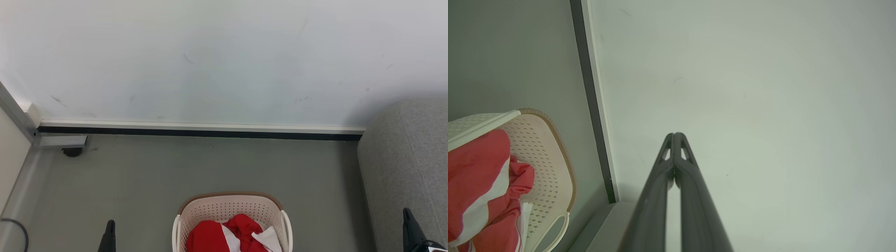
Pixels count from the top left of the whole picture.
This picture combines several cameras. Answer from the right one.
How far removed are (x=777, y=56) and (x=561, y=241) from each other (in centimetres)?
87.8

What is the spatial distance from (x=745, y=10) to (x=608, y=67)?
0.424m

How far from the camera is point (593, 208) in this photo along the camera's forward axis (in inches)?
28.07

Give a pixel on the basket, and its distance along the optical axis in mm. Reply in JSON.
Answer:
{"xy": [549, 146], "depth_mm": 383}

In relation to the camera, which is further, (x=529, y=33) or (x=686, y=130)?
(x=686, y=130)

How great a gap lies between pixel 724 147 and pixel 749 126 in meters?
0.116

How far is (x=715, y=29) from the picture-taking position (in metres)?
0.448

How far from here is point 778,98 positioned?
500 mm

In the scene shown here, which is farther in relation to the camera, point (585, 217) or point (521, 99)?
point (585, 217)

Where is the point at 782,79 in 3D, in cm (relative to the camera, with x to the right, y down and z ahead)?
(31.4, -15.5, 47.3)

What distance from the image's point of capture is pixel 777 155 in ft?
1.928

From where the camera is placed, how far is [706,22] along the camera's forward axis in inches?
17.38

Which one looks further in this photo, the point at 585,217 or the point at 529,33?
the point at 585,217

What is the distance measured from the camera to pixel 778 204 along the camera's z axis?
58.9cm

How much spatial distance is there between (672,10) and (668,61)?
0.429 ft

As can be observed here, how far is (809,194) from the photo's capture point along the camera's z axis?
615 mm

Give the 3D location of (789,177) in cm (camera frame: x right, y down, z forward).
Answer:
(42.9, 15.9, 61.5)

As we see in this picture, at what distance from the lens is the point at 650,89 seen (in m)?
0.572
